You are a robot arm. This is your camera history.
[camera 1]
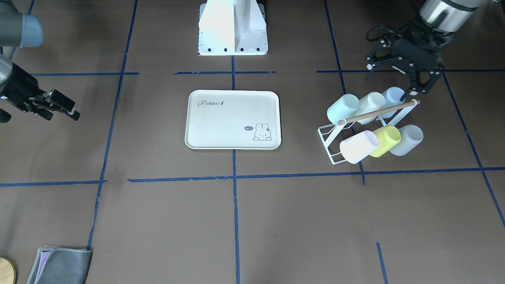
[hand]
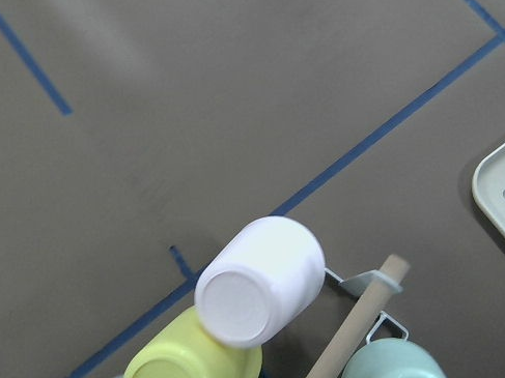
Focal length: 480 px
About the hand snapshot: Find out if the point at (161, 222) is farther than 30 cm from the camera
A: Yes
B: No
A
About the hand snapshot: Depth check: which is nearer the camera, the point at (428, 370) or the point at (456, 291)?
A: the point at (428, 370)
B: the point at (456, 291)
A
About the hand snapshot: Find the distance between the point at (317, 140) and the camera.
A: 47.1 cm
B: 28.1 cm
A
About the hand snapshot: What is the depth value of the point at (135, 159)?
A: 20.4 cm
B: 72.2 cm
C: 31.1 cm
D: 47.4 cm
D
